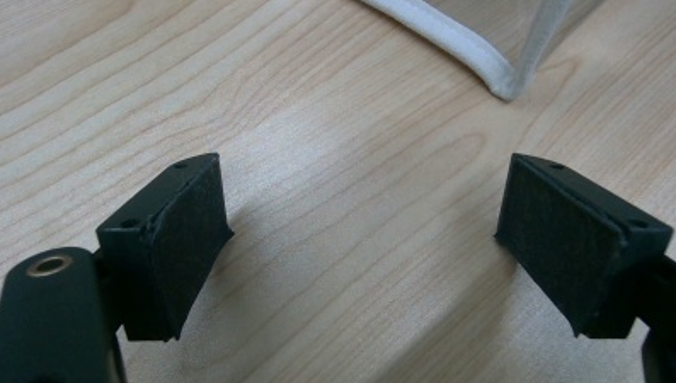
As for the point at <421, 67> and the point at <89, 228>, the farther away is the point at <421, 67>.
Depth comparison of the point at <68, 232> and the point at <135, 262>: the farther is the point at <68, 232>.
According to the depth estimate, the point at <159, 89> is five inches from the camera.
